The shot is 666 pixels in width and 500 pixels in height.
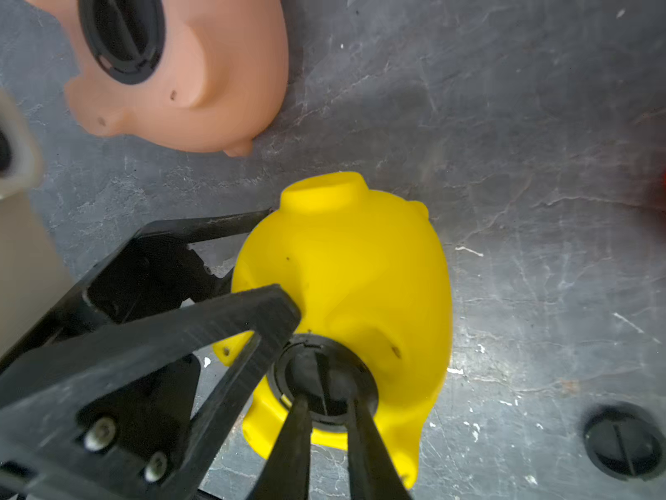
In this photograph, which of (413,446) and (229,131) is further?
(229,131)

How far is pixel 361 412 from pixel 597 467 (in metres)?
0.178

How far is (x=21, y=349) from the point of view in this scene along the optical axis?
3.87 inches

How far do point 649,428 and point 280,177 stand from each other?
253mm

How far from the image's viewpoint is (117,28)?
11.4cm

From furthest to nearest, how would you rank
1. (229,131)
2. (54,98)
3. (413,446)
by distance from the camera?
(54,98)
(229,131)
(413,446)

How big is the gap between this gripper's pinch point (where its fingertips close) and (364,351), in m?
0.022

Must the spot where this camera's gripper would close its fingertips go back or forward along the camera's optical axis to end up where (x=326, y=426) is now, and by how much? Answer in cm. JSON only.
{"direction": "forward", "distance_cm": 1.9}

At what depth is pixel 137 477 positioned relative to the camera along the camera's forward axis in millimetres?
84

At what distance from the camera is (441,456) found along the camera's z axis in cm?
19.6

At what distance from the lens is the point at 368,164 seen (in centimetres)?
18.1

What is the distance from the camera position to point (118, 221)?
26.1 cm

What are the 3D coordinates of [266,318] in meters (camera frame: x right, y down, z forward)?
(-0.022, 0.021, 0.090)

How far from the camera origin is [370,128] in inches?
6.98

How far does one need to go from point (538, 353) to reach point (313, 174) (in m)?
0.173

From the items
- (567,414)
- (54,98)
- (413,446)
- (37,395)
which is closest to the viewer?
(37,395)

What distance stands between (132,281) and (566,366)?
0.787 ft

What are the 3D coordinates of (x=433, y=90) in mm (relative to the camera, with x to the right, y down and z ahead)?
(58, -86, 163)

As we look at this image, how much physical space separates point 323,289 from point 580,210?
14.9 centimetres

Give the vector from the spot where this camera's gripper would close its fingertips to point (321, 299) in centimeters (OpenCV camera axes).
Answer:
(-0.3, -3.5, 0.0)

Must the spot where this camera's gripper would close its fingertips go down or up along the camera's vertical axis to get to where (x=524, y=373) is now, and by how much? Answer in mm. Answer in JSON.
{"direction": "down", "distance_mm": 19}

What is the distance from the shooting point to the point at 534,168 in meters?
0.154

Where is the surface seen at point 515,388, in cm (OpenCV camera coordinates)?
(11.1, 7.9, 17.4)

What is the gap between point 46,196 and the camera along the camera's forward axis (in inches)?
11.41

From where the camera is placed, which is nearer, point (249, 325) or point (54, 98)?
point (249, 325)

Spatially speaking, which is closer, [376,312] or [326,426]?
[376,312]

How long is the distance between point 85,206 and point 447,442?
37.3 cm
